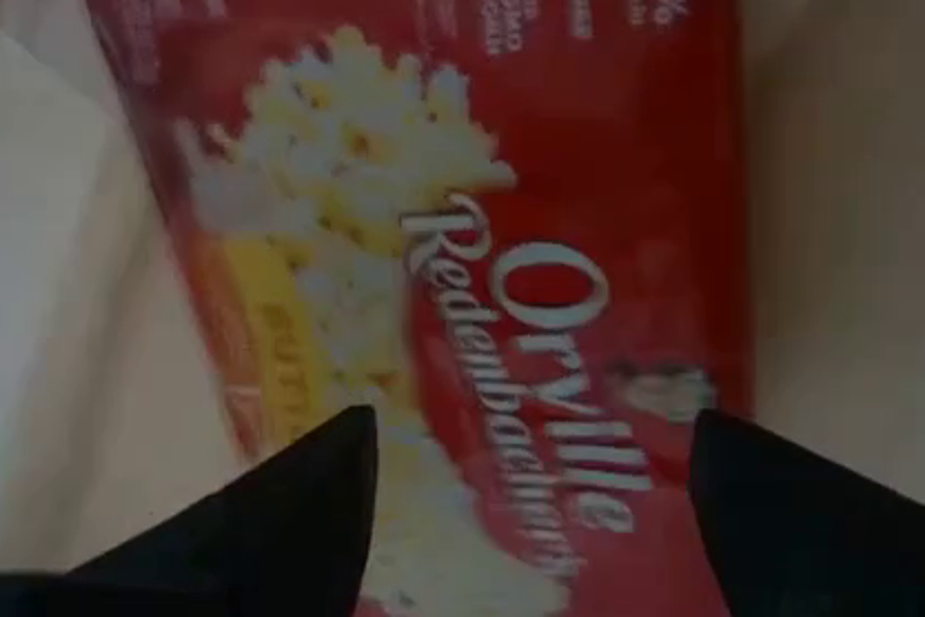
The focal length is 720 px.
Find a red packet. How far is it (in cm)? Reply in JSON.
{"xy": [473, 265], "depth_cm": 12.6}
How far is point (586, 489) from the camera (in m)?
0.141
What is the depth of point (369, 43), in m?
0.115
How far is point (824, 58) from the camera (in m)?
0.114
